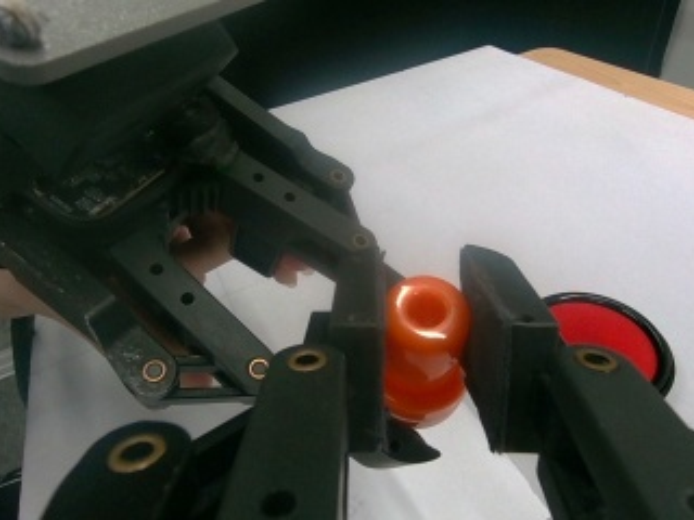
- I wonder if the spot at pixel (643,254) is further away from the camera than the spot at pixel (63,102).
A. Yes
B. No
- A
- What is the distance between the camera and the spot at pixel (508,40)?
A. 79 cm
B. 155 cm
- A
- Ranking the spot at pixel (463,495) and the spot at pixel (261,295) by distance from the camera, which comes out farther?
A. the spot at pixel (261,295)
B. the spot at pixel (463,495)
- A
